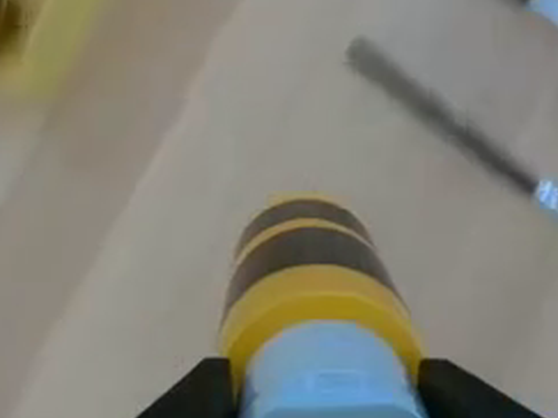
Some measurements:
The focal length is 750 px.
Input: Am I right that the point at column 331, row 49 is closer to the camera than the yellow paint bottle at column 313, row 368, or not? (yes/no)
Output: no
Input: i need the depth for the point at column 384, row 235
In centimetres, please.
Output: I'd estimate 33.7 centimetres.
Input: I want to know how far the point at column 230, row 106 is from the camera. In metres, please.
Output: 0.338 metres, roughly.
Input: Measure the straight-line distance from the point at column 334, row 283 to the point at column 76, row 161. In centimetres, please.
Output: 24.4 centimetres or so.
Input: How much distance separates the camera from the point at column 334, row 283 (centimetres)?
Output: It's roughly 11.1 centimetres from the lens.
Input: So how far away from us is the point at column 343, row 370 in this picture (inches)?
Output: That's 3.5 inches.
